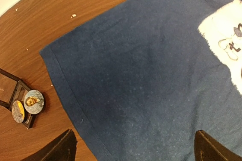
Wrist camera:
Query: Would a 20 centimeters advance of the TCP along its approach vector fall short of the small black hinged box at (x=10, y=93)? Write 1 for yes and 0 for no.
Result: 0
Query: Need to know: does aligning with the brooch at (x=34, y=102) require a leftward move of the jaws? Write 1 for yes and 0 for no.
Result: 1
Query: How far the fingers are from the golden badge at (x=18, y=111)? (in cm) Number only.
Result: 24.4
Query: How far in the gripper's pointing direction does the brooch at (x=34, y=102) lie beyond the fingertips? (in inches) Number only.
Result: 3.7
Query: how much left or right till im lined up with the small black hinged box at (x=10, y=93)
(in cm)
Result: left by 25.1
